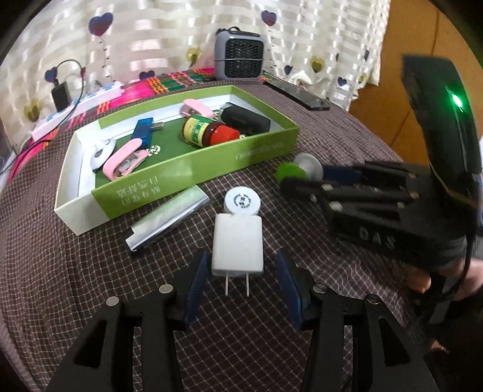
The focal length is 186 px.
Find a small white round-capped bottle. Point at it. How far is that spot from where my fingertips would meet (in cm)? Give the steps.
Where the fingertips would meet: pixel (240, 253), depth ≈ 13.1 cm
Small white round-capped bottle: pixel (242, 201), depth ≈ 13.4 cm
Forward = object depth - fingertip depth = 13.4 - 13.1 = 0.3 cm
Right of the fingertips ≈ 0.1 cm
Down from the fingertips ≈ -3.7 cm
Straight-line distance = sqrt(forward^2 + right^2 + down^2) = sqrt(0.3^2 + 0.1^2 + (-3.7)^2) = 3.7 cm
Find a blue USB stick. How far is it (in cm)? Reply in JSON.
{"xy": [144, 131], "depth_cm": 17.9}
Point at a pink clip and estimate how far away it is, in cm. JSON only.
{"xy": [125, 158], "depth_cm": 14.2}
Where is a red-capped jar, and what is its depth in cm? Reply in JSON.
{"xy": [211, 133], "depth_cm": 16.3}
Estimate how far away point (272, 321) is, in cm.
10.2
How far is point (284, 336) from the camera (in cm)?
9.5
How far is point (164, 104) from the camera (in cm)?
20.9
